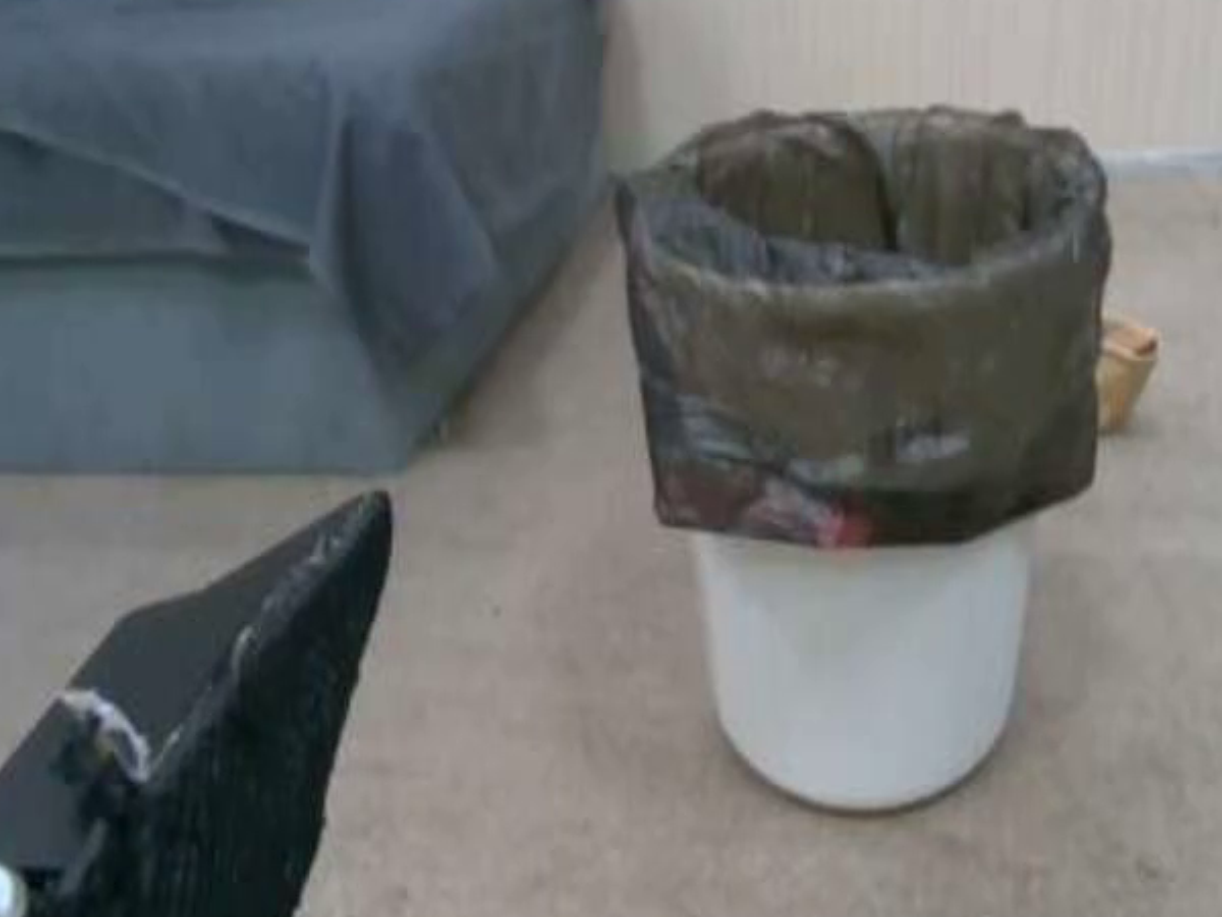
**Not the length, the width: how wide is the trash bin in metres?**
0.238 m

